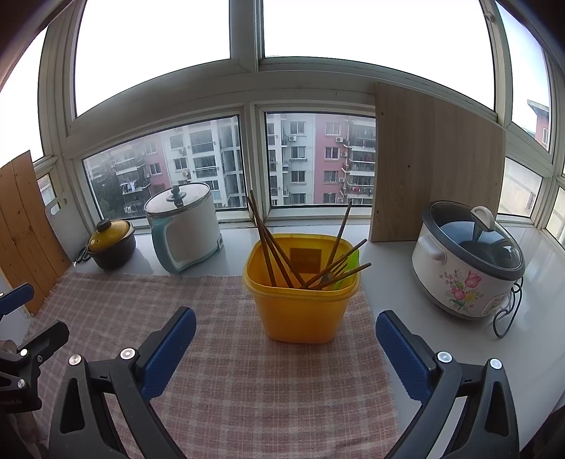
(1) What's the length of the vector from the spot at 152,316 to the spot at 349,231 (inches)? Round it. Tell me briefly.
Solution: Roughly 21 inches.
(2) Now determine: the spot at 354,338 or the spot at 178,117, which is farther from the camera? Tell me briefly.
Solution: The farther one is the spot at 178,117.
(3) Camera-to-spot at 416,89 range (inches)? Round it. Tell me briefly.
Solution: It's roughly 14 inches from the lens.
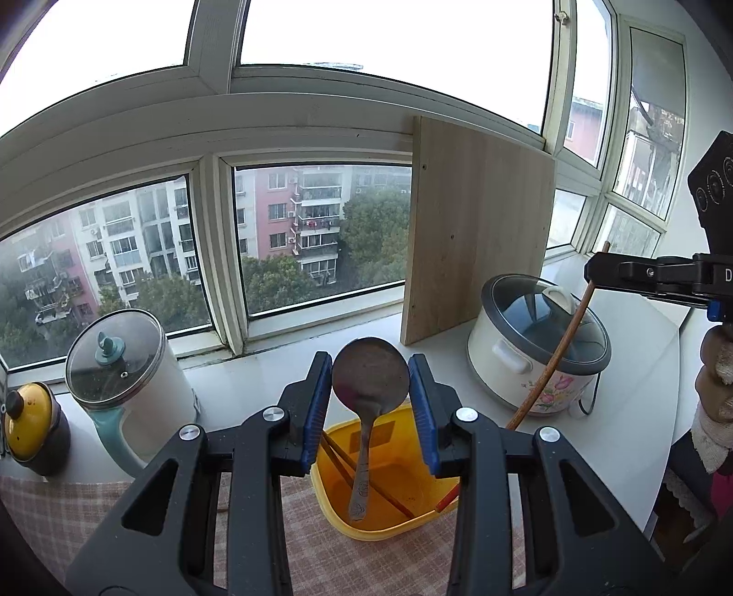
(4) What's the length of the vector from the spot at 139,352 to the spot at 288,455 (inches)? Round it. Tell me briefly.
Solution: Roughly 12 inches.
(5) Now determine: the spot at 371,107 or the spot at 139,352, which is farther from the camera? Tell me briefly.
Solution: The farther one is the spot at 371,107.
(6) Camera-to-spot at 253,386 range (inches)? Round it. Tell me briefly.
Solution: It's roughly 16 inches from the lens.
